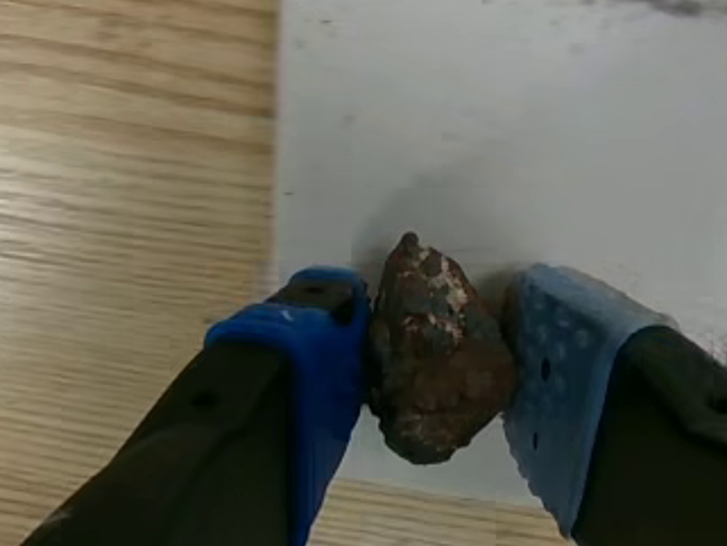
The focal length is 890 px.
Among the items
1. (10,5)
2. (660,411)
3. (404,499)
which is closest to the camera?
(660,411)

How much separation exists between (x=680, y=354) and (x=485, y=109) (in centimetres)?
3.7

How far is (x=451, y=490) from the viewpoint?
0.469ft

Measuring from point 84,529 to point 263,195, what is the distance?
0.060 meters

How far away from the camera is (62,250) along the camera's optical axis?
0.135m

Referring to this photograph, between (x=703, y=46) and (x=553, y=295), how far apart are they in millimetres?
35

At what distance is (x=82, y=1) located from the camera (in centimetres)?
11.9

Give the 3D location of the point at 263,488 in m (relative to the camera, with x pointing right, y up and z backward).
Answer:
(-0.012, -0.025, -0.104)

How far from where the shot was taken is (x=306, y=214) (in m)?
0.115

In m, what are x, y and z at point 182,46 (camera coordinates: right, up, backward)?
(-0.024, 0.030, -0.120)

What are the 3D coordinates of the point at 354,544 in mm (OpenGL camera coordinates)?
(-2, -47, -150)

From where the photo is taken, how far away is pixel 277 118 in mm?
111

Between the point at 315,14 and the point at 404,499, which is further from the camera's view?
the point at 404,499

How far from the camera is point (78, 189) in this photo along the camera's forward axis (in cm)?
13.0

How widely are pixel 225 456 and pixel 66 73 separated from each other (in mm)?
63

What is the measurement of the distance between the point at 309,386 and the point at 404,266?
0.068ft

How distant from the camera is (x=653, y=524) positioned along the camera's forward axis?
103 millimetres

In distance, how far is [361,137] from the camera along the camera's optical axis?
11.0 cm

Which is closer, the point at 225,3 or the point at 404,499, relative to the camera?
the point at 225,3

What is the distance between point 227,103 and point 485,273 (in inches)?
1.65

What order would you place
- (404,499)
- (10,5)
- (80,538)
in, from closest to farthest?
(80,538) → (10,5) → (404,499)

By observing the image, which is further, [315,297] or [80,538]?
[315,297]

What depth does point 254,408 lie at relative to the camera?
0.321 ft
